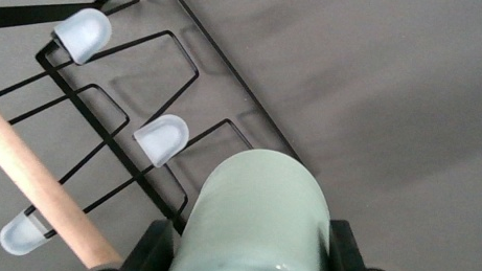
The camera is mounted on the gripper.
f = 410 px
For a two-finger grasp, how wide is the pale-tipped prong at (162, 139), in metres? 0.025 m
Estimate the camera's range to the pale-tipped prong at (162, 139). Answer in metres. 0.197 m
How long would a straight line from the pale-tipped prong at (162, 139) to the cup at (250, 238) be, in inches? 3.4 in
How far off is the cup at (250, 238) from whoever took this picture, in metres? 0.126 m
